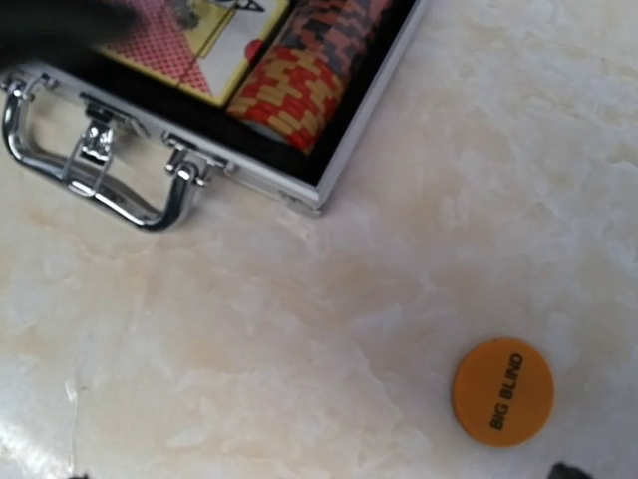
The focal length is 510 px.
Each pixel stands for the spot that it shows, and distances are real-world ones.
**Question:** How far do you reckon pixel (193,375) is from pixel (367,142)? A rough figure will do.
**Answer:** 13 cm.

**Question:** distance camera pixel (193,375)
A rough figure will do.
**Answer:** 21 cm.

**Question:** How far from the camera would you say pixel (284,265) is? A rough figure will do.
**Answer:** 22 cm.

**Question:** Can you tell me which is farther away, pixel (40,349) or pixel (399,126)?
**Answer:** Pixel (399,126).

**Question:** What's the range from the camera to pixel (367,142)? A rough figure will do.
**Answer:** 24 cm.

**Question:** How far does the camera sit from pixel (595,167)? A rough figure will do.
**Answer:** 24 cm.

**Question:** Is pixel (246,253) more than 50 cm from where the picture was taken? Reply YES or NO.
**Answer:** NO.

